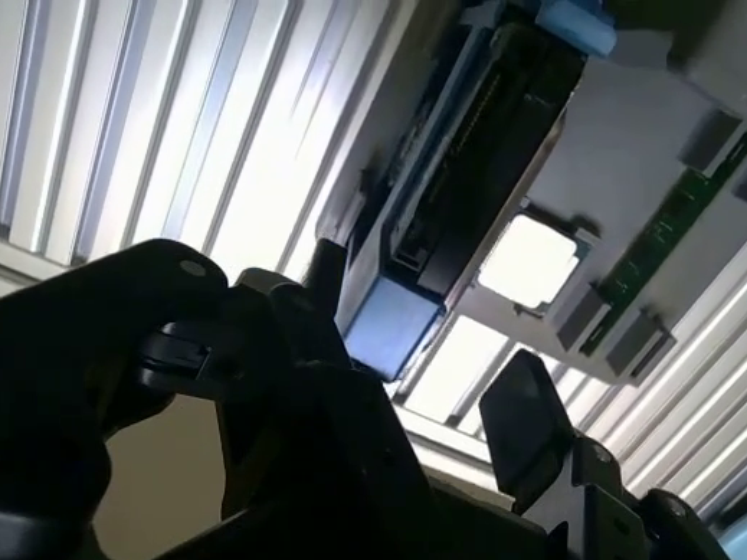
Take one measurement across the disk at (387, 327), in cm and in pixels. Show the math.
Actual size ≈ 1.8 cm
Opposite edges: (359, 311), (418, 345)
Size in pixels = √((418 − 359)² + (345 − 311)²) = 68 px
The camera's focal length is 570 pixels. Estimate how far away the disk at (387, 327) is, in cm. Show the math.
Depth = focal length × actual size / size in pixels = 570 × 1.8 / 68 = 15.1 cm
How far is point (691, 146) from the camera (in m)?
0.27
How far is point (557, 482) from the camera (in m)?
0.11
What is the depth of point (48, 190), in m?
0.28
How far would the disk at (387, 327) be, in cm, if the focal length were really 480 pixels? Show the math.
Depth = focal length × actual size / size in pixels = 480 × 1.8 / 68 = 12.7 cm
